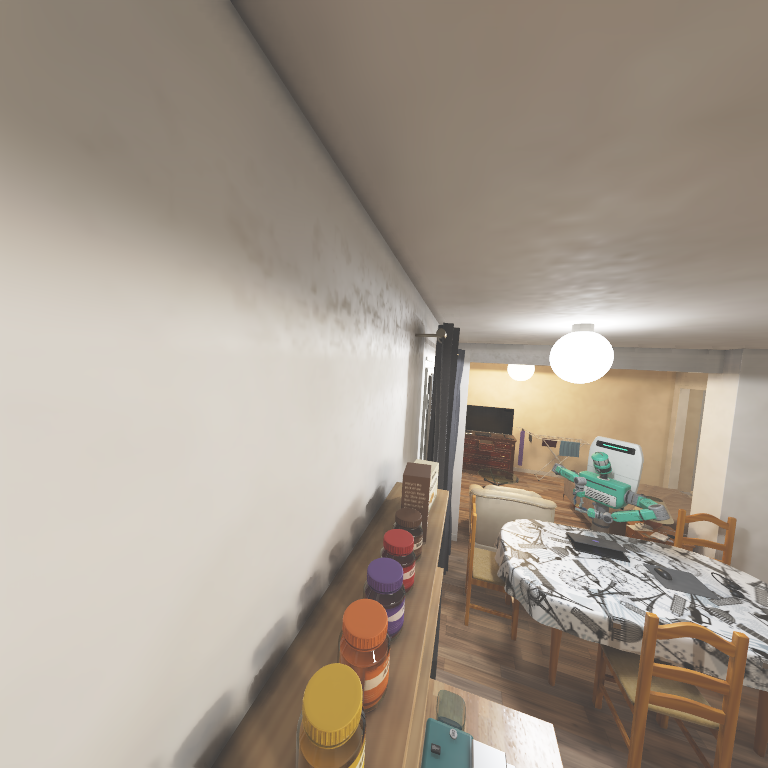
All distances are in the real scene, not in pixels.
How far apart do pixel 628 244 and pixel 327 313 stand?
0.77 metres

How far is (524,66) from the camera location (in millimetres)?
304

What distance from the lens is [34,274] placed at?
0.517 ft

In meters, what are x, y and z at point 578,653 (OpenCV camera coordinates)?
(1.526, 2.115, 2.184)

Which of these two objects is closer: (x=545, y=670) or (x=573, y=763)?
(x=573, y=763)

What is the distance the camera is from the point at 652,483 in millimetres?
5454

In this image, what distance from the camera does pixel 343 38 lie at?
287 millimetres

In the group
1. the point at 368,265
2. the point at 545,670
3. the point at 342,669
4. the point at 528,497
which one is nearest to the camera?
the point at 342,669

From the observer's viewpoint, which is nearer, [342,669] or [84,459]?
[84,459]

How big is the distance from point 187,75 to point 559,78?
0.38 m

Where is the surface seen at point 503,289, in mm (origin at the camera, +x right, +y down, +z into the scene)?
(483, -382, 1126)

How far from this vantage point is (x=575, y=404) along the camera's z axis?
5.77 m

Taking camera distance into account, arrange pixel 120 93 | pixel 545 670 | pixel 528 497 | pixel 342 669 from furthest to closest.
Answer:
pixel 528 497 → pixel 545 670 → pixel 342 669 → pixel 120 93

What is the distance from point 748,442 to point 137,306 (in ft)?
13.97

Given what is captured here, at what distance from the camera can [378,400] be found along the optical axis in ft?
2.59

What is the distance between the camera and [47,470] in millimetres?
168

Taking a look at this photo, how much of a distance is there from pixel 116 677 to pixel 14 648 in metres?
0.09

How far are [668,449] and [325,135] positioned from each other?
7570mm

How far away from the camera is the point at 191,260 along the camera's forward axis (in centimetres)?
24.4

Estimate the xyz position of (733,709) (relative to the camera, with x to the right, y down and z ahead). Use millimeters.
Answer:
(1691, 1575, 1347)

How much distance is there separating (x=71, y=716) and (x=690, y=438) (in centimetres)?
788.5

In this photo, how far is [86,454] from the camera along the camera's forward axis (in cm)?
18.5

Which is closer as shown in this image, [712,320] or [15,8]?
[15,8]
